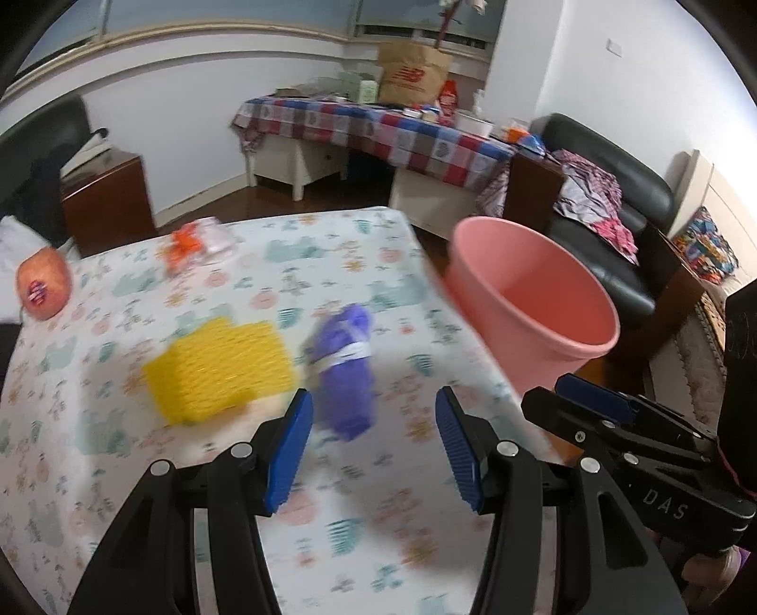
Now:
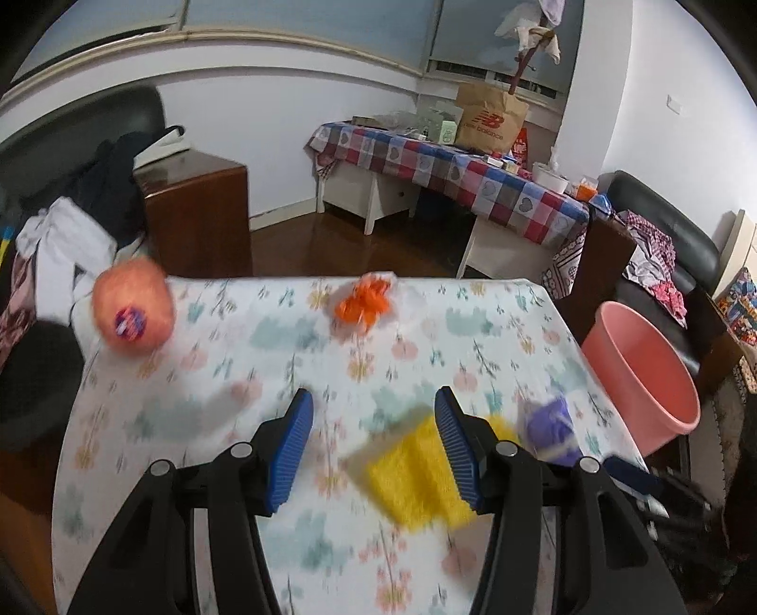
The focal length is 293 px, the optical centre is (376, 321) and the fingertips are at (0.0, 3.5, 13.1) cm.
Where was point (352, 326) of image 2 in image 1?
[181, 267]
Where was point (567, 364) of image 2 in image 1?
[407, 281]
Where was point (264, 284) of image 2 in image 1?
[129, 248]
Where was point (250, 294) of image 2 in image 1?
[119, 258]
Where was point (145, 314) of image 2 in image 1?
[45, 284]
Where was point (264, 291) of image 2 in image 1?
[127, 253]
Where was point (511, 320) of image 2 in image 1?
[343, 244]
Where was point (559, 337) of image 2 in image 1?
[402, 254]
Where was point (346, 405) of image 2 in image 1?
[157, 327]
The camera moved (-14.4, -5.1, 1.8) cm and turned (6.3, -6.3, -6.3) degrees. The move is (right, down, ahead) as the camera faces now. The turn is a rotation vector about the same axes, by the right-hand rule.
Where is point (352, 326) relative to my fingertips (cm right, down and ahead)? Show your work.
In image 1: (181, 267)
Lens distortion: too large to triangulate
Depth ≈ 25.5 cm
Right of the camera = (x − centre x) × depth ÷ focal length = (352 − 376) × 25.5 ÷ 293 = -2.1 cm
Down from the camera = (y − centre y) × depth ÷ focal length = (326 − 321) × 25.5 ÷ 293 = 0.4 cm
From the fingertips = (right, down, depth) − fingertips = (-2.1, 0.4, 25.5) − (0.0, 3.5, 13.1) = (-2.1, -3.1, 12.4) cm
Is that point where the fingertips would close? no
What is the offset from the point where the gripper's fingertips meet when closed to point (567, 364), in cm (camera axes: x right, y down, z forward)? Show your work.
In image 1: (407, 281)
Lens distortion: too large to triangulate
Depth ≈ 26.6 cm
Right of the camera ≈ 20.8 cm
Down from the camera ≈ 4.7 cm
From the fingertips = (right, down, depth) − fingertips = (20.8, 4.7, 26.6) − (0.0, 3.5, 13.1) = (20.8, 1.2, 13.5) cm
Is that point where the fingertips would close? no
